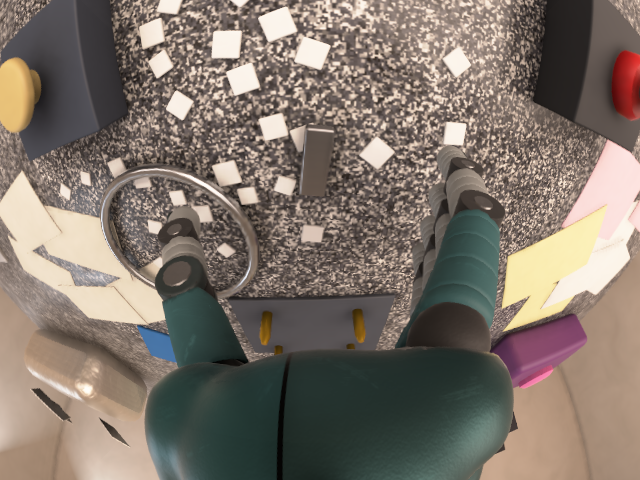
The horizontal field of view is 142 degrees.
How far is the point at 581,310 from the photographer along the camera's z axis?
0.40 meters

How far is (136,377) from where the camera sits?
1.630 feet

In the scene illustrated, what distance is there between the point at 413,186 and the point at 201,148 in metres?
0.15

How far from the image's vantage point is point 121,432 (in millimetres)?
1117

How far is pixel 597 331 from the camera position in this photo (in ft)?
3.43

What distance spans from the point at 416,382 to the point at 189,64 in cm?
17.8

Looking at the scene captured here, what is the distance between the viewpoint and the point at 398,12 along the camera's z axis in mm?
101

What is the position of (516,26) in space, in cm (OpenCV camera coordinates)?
(13.0, -14.1, 9.3)

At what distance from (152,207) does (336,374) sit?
0.21 meters

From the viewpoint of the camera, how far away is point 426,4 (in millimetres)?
95

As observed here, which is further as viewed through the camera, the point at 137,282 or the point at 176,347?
the point at 137,282

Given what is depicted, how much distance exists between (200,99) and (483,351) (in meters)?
0.18

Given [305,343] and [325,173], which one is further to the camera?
[305,343]

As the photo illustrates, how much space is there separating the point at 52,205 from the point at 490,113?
41.2 cm

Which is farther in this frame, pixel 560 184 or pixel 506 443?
pixel 506 443

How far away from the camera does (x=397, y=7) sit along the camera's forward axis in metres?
0.10

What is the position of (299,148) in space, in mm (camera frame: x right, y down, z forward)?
(-13, -58, 158)

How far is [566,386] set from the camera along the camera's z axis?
1.23m

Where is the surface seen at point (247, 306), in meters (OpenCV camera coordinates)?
(-0.079, 0.072, 0.267)

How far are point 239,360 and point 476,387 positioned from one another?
7.4cm

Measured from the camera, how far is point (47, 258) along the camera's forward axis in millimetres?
222

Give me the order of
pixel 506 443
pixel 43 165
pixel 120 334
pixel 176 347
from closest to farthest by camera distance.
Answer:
1. pixel 176 347
2. pixel 43 165
3. pixel 120 334
4. pixel 506 443

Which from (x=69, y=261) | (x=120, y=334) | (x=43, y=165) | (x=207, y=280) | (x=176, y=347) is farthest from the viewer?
(x=120, y=334)
